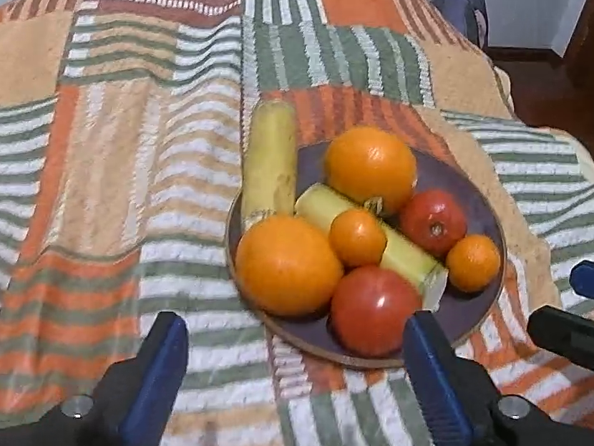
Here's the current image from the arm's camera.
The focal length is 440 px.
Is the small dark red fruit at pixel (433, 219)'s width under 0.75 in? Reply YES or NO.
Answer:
NO
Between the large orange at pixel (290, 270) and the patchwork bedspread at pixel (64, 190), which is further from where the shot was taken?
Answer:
The patchwork bedspread, it's more distant.
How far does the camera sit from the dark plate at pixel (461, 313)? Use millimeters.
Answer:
Around 260 mm.
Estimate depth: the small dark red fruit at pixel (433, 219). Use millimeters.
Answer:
273 mm, roughly.
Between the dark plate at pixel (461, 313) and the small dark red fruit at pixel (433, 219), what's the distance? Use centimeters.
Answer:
About 6.3 cm.
